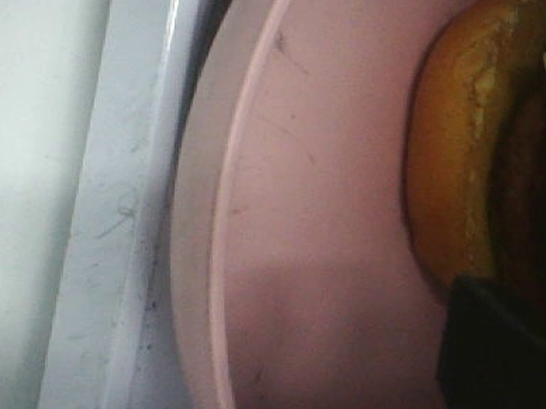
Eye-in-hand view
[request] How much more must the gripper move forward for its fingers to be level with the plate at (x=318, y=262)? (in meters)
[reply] Roughly 0.066 meters.
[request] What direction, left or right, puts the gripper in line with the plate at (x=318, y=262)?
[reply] Right.
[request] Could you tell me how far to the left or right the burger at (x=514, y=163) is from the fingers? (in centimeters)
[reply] Right by 8.1 centimeters.
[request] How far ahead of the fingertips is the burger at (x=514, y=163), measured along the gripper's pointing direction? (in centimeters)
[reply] Roughly 6.6 centimeters.
